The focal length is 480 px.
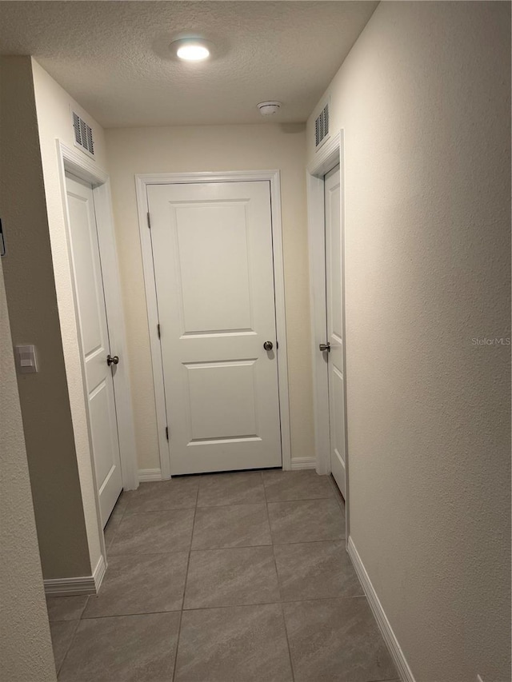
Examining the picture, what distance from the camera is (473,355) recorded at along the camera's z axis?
3.67 ft

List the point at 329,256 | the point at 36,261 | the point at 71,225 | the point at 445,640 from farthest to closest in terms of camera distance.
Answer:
the point at 329,256 → the point at 71,225 → the point at 36,261 → the point at 445,640

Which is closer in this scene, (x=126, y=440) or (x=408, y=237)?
(x=408, y=237)

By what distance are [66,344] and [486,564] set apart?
1.79m

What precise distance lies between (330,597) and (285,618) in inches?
9.4

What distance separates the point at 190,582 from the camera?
91.5 inches

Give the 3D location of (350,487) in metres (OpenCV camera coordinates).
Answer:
(0.48, 0.73, 2.41)

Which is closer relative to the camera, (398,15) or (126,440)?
(398,15)

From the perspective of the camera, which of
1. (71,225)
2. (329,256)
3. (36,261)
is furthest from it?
(329,256)

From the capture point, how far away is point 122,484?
3299mm

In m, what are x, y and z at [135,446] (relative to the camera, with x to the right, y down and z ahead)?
(-0.84, 0.74, 3.35)

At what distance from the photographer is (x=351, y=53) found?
1.96 metres

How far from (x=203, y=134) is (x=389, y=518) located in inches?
97.7

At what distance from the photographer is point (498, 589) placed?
1079mm

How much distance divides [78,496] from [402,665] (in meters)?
1.50

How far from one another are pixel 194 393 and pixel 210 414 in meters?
0.19

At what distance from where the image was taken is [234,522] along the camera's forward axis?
2832 millimetres

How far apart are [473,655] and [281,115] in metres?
2.77

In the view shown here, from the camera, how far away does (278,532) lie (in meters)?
2.69

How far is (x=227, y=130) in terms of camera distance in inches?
120

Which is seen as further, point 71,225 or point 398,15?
point 71,225

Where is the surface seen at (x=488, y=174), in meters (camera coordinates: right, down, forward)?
(0.49, -0.35, 1.02)

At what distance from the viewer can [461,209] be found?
1.14 m
